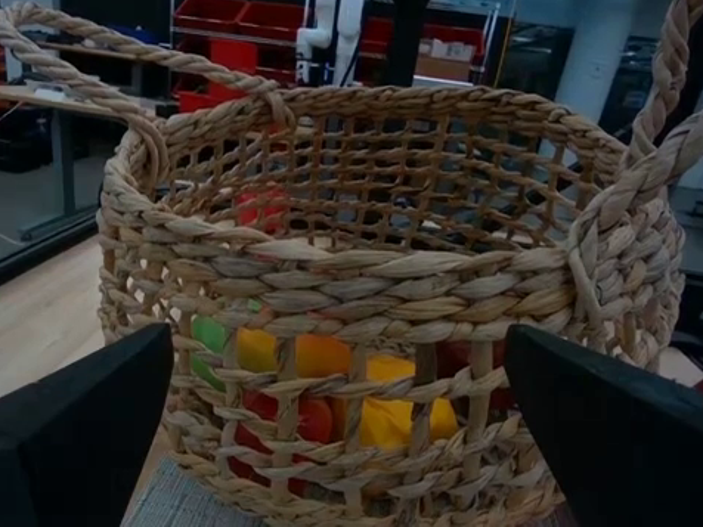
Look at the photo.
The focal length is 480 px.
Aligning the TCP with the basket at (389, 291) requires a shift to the right.
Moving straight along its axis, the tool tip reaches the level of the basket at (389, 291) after 0.04m.
